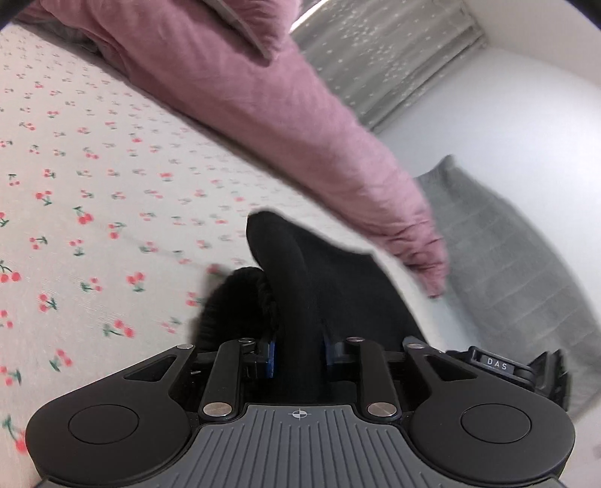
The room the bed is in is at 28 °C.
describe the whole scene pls The view is tilted, looking across a bed with a white sheet printed with small red cherries and pink bedding bunched along the far side. A black gripper in the foreground has dark fabric between its fingers. Behind the bed there's a grey curtain and a pale wall.
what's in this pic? A gripper is closed around a dark piece of fabric over a bed with a cherry-print sheet and pink bedding.
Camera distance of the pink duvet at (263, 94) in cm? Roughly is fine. 40 cm
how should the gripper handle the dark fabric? Grip firmly, lift slowly, avoid snagging.
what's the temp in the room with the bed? The room is at 28 °C.
